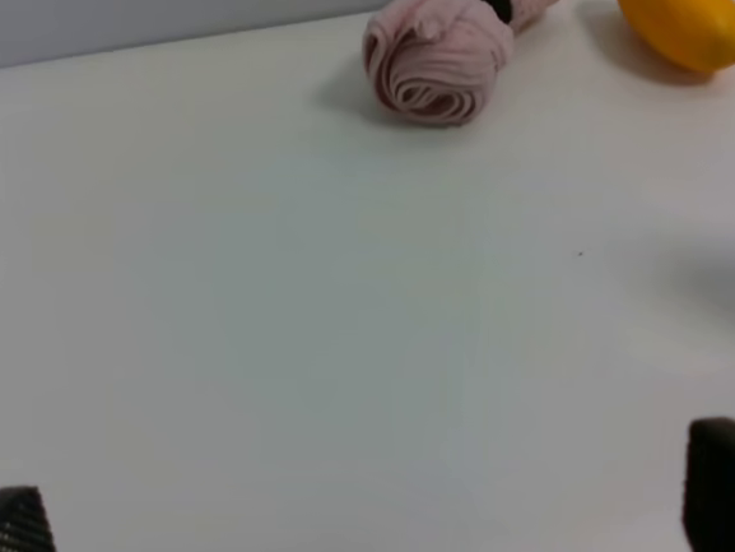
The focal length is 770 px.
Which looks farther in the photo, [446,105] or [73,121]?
[73,121]

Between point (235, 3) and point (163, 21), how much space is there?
6.3cm

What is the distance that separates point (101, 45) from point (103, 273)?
26.3cm

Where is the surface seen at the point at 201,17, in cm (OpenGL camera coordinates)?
(-14.2, 22.1, -66.4)

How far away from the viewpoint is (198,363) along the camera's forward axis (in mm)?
455

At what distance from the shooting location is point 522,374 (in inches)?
17.00

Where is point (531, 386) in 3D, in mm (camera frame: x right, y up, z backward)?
(90, -61, -426)

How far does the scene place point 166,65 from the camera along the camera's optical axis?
25.95 inches

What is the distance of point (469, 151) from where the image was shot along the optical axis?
1.819 ft

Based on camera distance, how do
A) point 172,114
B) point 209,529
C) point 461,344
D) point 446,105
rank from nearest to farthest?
1. point 209,529
2. point 461,344
3. point 446,105
4. point 172,114

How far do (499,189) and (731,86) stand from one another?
19.7 centimetres

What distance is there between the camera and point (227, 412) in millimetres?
432

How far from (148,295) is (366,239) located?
0.474ft

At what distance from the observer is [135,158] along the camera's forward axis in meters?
0.582

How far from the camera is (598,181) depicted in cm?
52.2

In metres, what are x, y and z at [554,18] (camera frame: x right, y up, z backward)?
(0.155, 0.213, -0.649)

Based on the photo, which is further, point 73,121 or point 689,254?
point 73,121

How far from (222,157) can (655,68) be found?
13.11 inches

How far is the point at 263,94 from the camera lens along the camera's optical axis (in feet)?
2.033

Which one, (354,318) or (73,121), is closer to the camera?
(354,318)

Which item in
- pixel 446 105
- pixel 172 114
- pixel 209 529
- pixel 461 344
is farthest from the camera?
pixel 172 114

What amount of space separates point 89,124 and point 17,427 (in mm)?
272

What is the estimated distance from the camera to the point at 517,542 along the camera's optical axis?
372mm
